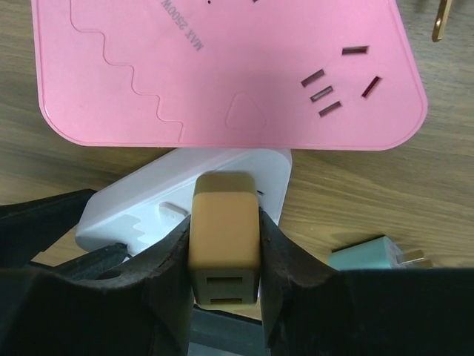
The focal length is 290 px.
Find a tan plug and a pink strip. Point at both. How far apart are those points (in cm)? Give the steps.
Tan plug: at (224, 231), depth ≈ 11.0 cm
Pink strip: at (223, 67), depth ≈ 9.0 cm
Gap in the image plane ≈ 5.4 cm
Depth gap = 11.0 − 9.0 = 2.0 cm
Total distance = √(gap in the image plane² + depth gap²) = √(5.4² + 2.0²) = 5.8 cm
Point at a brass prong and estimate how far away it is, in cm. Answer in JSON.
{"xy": [442, 18], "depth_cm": 10.2}
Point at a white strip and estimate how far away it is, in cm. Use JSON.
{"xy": [149, 204], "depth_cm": 14.7}
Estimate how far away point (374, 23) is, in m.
0.082
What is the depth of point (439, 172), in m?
0.148
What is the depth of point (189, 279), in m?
0.115
